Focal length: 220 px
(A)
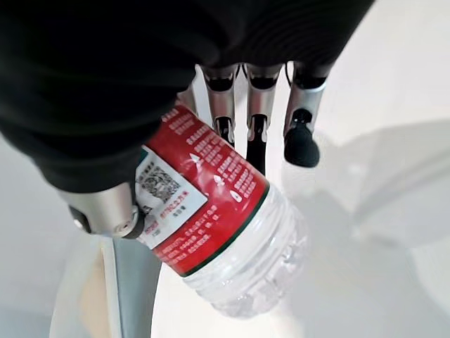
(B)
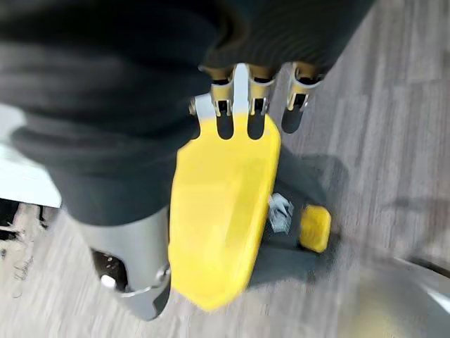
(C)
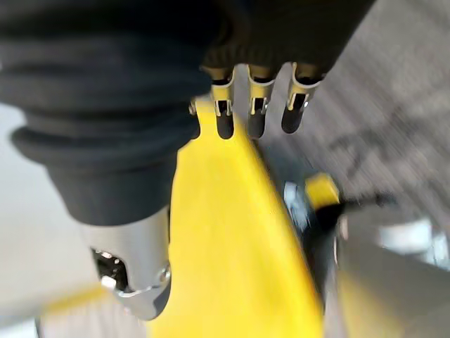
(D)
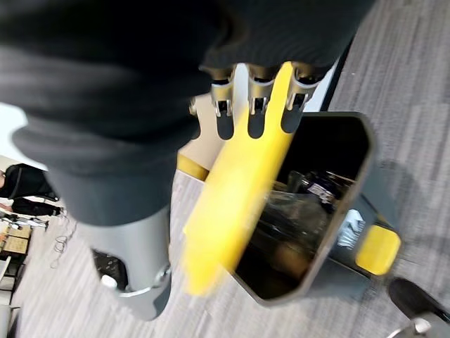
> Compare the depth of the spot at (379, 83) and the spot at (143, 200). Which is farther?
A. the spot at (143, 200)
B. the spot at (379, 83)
B.
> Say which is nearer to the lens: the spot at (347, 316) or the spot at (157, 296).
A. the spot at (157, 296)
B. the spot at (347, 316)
A.
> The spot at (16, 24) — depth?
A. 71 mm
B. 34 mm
B.
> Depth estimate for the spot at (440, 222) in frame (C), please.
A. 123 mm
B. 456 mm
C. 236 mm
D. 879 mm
B.
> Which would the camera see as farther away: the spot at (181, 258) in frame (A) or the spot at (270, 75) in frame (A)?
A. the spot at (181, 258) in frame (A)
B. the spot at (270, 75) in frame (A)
B.
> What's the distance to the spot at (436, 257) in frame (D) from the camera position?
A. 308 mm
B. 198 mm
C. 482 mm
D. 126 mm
C.
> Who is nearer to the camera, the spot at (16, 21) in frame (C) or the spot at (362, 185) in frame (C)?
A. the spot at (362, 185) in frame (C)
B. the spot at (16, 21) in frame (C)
B.
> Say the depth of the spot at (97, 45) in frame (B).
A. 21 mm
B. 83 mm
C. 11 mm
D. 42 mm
D.
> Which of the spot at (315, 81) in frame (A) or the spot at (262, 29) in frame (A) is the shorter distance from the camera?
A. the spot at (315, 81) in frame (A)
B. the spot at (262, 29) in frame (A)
B.
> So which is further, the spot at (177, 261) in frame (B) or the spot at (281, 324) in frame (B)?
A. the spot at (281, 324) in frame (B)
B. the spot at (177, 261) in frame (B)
A.
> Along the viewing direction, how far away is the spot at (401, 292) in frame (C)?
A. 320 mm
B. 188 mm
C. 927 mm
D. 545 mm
B.
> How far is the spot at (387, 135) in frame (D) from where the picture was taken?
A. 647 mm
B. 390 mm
A.
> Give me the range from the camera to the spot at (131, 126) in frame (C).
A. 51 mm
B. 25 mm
A.
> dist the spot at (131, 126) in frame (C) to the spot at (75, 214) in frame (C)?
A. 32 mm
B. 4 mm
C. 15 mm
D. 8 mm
A.
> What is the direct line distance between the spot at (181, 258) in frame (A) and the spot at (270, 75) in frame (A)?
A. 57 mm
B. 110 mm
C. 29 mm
B.
